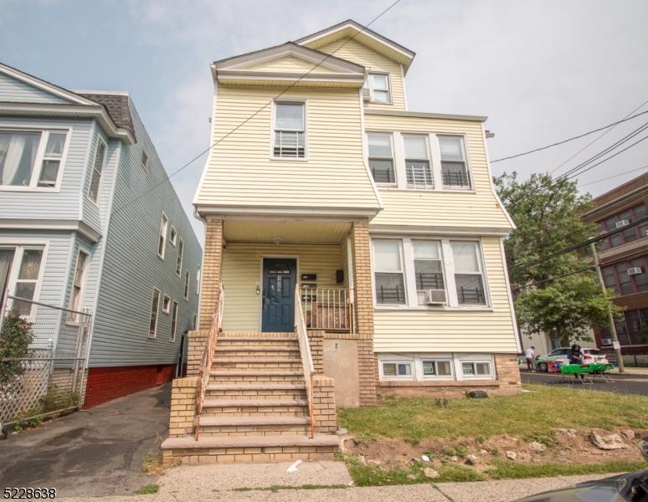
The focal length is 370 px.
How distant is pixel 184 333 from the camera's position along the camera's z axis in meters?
18.6

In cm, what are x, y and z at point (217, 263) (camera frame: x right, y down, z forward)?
(-226, 26, 782)

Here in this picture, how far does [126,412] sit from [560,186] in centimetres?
2951

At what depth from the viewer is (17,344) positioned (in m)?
6.94

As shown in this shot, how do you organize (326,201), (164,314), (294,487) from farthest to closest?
1. (164,314)
2. (326,201)
3. (294,487)

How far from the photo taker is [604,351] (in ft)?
90.8

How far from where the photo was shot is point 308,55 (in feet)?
31.3

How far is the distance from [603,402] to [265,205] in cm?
775

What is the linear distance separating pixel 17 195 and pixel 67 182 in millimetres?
1095

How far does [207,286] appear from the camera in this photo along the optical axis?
763cm

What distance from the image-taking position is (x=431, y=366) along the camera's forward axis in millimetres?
8758

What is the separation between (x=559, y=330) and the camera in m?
23.8

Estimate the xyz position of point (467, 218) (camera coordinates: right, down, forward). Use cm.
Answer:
(375, -84, 966)

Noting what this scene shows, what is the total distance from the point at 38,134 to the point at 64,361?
5.85 meters

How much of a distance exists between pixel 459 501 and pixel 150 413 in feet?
22.4

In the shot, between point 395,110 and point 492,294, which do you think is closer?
point 492,294

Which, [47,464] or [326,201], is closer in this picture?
[47,464]

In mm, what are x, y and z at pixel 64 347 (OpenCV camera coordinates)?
(-5857, 2179, 8328)

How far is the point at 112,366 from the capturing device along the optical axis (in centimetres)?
1030

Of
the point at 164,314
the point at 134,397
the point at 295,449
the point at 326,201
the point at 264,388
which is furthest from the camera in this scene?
the point at 164,314

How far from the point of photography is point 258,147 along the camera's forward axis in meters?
8.92

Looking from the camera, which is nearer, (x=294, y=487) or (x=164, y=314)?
(x=294, y=487)

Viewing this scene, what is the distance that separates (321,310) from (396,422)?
2.97 m
